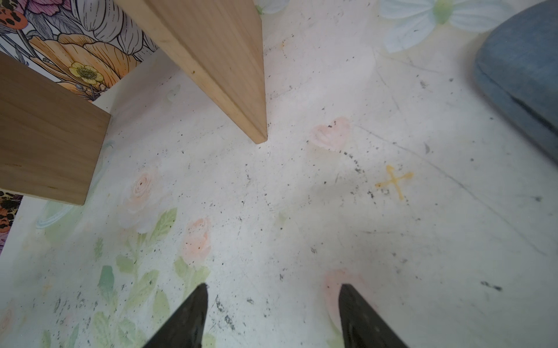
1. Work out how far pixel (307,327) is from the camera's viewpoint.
14.5 cm
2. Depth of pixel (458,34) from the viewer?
16.1 cm
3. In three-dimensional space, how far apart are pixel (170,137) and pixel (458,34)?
34.5 cm
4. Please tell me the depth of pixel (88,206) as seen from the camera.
35.3 cm
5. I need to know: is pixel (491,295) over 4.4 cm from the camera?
Yes
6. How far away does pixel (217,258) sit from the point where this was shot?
19.7 cm
